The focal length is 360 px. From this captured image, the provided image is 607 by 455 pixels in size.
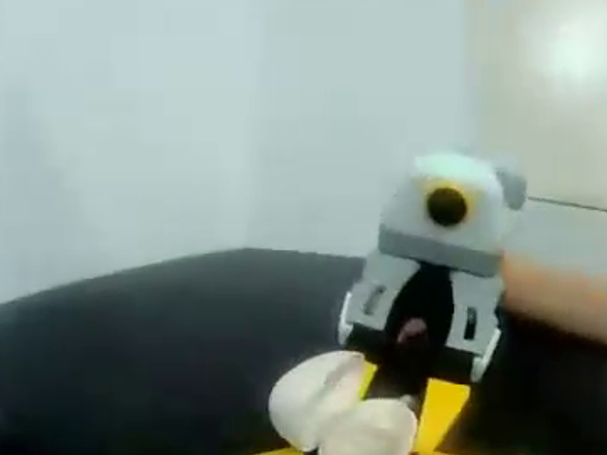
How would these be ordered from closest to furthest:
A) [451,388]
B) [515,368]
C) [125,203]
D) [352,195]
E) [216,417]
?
[451,388]
[216,417]
[515,368]
[125,203]
[352,195]

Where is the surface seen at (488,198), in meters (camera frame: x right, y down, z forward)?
(0.098, -0.018, 0.174)

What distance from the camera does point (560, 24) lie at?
0.51 meters

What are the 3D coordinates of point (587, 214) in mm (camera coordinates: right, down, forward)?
(527, -50, 516)

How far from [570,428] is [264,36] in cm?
97.8

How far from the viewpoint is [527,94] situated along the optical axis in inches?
22.27

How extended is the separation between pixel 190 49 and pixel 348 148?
1.359 feet

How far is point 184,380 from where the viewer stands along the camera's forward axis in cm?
20.8

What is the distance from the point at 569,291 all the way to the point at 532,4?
664mm

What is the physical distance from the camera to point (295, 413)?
0.09 m

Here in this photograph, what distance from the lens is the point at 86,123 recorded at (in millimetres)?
504

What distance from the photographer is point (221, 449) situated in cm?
13.9

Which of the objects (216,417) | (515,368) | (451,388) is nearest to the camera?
(451,388)

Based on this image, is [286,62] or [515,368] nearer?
[515,368]

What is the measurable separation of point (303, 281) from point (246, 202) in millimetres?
406

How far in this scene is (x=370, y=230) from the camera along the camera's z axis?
2.423ft

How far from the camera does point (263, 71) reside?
848mm

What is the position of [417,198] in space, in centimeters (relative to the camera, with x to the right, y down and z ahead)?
(6.2, -1.7, 18.8)

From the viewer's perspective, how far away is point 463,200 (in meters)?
0.18

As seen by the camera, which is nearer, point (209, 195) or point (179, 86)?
point (179, 86)

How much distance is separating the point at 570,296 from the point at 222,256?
64.8 cm

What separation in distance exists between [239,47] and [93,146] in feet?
1.43

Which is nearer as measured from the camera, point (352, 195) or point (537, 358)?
point (537, 358)
